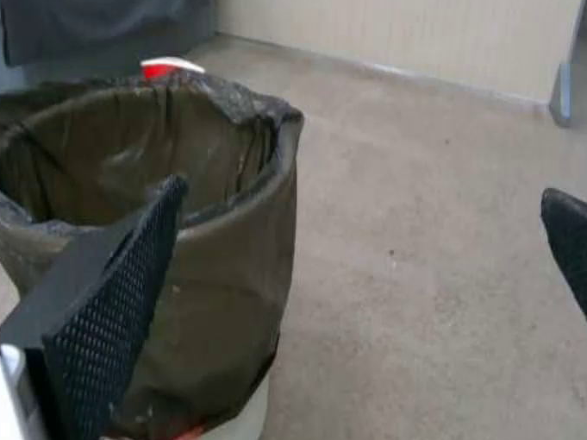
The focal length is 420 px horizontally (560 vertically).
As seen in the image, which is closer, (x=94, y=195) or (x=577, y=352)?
(x=94, y=195)

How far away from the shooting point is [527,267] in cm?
67.2

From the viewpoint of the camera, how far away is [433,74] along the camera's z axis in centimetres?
133.6

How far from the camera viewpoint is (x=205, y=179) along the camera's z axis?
0.49 meters

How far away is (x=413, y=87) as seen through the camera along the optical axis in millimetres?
1282

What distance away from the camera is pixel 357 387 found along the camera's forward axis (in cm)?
48.9

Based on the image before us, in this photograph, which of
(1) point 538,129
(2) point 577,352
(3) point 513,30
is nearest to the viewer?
(2) point 577,352

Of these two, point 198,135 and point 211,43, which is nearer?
point 198,135

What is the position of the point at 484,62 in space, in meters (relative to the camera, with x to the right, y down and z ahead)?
(0.605, -0.372, 1.262)

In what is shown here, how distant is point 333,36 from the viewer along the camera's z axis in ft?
4.65

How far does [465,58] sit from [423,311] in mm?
916

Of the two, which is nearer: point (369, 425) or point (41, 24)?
point (369, 425)

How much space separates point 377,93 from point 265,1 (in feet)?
1.66

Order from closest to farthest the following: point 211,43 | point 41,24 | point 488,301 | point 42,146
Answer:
point 42,146 < point 488,301 < point 41,24 < point 211,43

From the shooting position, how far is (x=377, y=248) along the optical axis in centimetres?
70.4

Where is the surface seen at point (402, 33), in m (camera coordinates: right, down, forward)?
(0.356, -0.455, 1.329)

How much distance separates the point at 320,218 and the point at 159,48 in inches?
31.09

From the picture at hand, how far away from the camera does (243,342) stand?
14.00 inches

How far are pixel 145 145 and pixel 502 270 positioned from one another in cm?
55.8

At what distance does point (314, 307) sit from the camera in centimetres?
59.6

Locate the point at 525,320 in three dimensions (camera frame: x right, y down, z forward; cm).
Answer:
(34.0, 11.1, 58.4)

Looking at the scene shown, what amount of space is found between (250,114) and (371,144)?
0.61m

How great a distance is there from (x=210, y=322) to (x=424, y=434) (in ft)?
0.87
